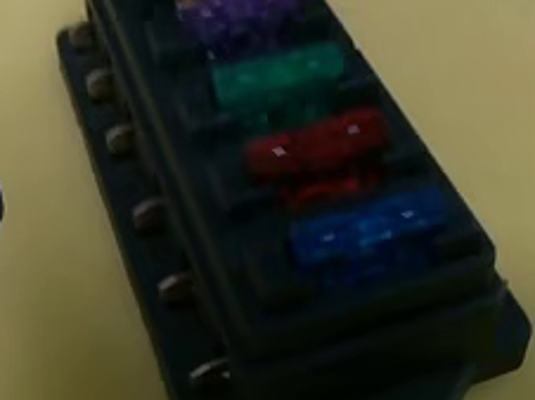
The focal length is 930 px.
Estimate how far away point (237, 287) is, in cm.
12.5
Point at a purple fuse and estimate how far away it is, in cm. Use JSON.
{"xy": [242, 22], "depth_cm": 15.3}
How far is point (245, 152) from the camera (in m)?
0.137
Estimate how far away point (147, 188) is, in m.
0.159
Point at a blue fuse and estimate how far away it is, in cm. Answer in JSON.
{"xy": [368, 242], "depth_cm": 12.4}
